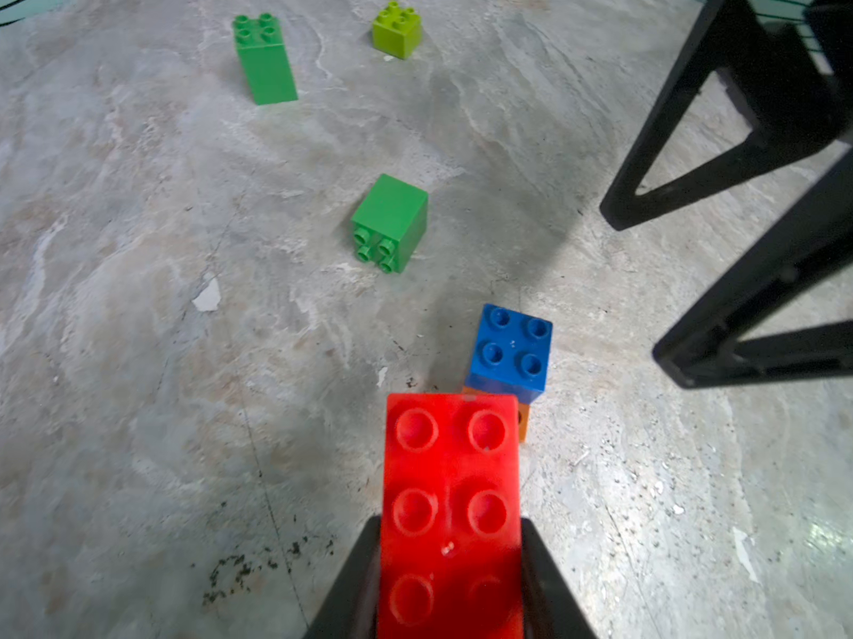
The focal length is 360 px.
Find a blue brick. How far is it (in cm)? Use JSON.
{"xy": [514, 336], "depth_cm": 15.6}
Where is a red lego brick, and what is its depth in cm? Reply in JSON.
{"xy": [450, 511], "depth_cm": 8.1}
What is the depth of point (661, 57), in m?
0.36
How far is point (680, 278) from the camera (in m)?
0.25
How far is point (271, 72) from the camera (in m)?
0.27
